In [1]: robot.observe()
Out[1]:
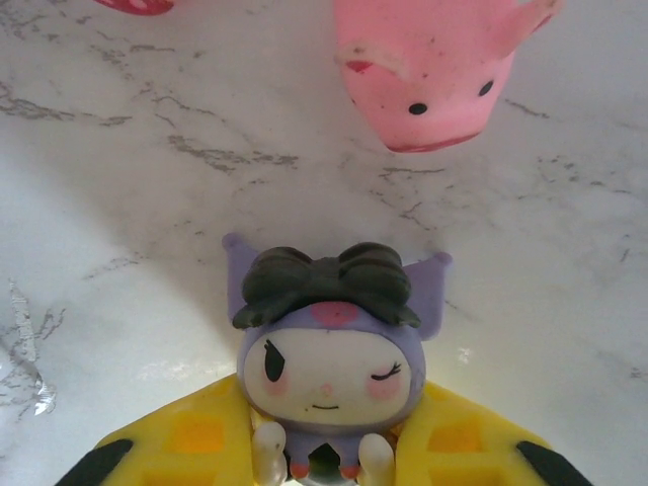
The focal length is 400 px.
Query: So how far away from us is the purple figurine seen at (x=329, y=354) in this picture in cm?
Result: Around 6.9 centimetres.
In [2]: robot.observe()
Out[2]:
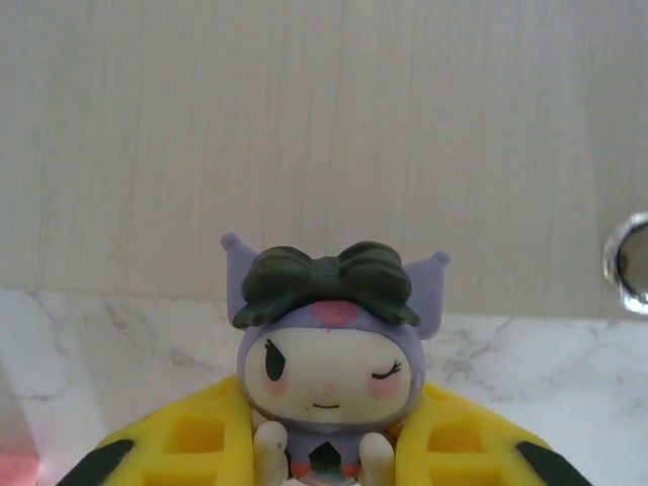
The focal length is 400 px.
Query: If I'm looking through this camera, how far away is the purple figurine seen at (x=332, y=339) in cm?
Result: I'd say 6.6 centimetres.
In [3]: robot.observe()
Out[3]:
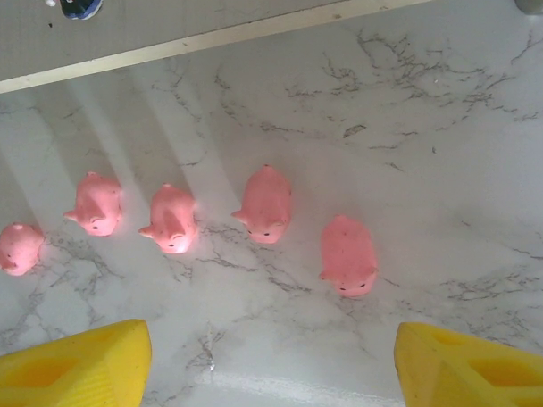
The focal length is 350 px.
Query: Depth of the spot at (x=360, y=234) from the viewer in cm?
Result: About 19.9 centimetres from the camera.
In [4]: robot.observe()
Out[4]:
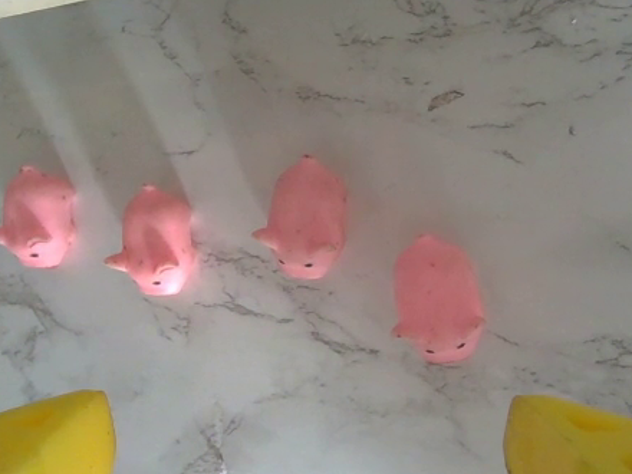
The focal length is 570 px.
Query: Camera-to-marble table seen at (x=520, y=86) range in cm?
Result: The marble table seen at (x=520, y=86) sits about 21.5 centimetres away.
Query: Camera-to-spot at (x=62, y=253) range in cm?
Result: Close to 27.2 centimetres.
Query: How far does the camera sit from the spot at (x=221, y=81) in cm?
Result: It's 25.3 centimetres away.
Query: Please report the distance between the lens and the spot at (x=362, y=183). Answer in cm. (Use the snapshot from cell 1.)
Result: The camera is 8.9 centimetres from the spot at (x=362, y=183).
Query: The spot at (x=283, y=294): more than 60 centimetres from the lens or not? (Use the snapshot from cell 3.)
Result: No
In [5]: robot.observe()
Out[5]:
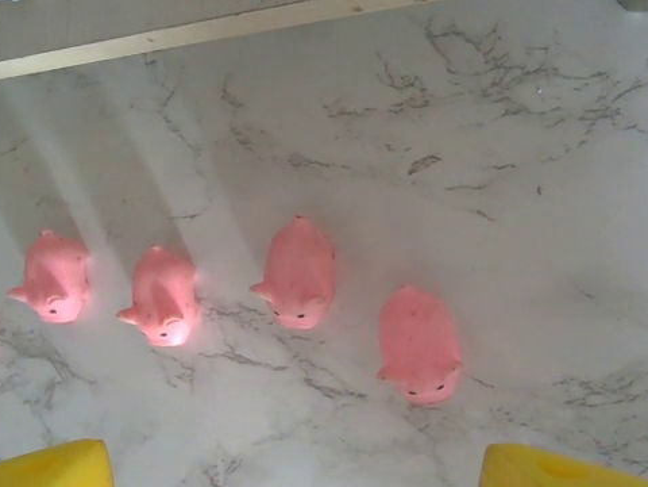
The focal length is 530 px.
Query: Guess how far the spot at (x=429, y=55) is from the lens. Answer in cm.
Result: 24.0 centimetres from the camera.
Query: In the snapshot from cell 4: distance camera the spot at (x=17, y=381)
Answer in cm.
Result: Approximately 29.4 centimetres.
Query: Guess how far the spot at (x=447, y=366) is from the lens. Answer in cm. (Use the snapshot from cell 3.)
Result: Maybe 6.7 centimetres.
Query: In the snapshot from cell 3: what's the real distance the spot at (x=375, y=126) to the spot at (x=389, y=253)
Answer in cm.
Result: Approximately 7.8 centimetres.
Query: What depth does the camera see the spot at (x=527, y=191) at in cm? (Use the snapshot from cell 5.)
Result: Looks like 22.5 centimetres.
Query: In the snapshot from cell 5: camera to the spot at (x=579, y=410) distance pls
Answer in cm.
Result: Maybe 21.3 centimetres.
